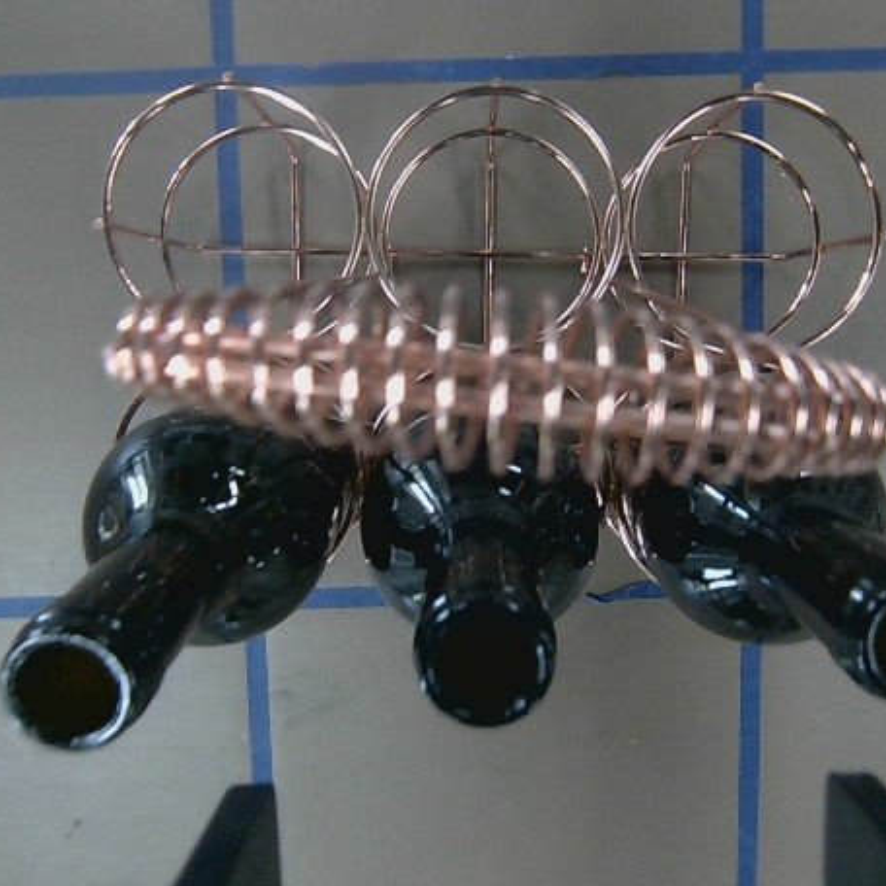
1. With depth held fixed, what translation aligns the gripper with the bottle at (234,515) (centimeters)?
7.6 cm to the left, then 3.6 cm up
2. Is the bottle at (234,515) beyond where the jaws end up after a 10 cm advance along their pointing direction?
nope
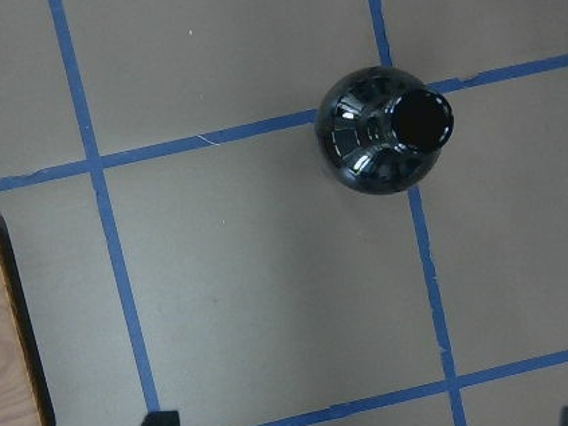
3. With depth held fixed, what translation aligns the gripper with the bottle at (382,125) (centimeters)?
1.3 cm to the right, then 7.7 cm up
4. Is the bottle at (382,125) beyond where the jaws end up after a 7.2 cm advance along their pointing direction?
yep
